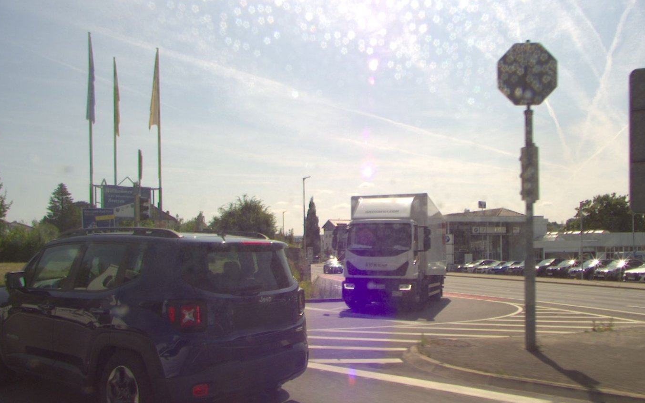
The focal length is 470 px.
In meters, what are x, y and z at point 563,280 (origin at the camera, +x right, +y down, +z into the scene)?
(18.00, 5.60, 33.39)

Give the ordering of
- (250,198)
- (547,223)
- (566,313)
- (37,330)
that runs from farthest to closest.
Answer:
1. (547,223)
2. (250,198)
3. (566,313)
4. (37,330)

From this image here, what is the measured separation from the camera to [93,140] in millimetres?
24407

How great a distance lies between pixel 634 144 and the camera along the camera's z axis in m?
9.11

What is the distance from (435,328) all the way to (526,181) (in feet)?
13.8

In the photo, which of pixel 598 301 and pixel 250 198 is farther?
pixel 250 198

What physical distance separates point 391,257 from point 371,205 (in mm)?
2023

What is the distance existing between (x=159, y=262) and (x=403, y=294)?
9949 mm

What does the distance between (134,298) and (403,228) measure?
11562 mm

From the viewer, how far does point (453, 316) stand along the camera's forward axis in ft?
41.4

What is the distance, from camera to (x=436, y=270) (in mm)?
16631

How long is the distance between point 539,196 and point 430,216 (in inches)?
316

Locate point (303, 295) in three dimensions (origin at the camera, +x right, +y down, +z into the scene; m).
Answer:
(-0.16, 0.77, 3.93)

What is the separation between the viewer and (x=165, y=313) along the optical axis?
3506mm

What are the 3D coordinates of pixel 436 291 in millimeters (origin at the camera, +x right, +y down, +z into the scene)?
(4623, 3484, 18428)

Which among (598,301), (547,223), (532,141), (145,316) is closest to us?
(145,316)

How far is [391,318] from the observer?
38.7ft

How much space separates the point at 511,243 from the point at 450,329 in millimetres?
61741

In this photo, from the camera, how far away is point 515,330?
10165mm

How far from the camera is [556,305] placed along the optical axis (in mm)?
16426

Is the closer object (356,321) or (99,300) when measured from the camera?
(99,300)

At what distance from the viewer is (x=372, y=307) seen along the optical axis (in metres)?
15.5

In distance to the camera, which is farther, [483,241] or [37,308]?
[483,241]
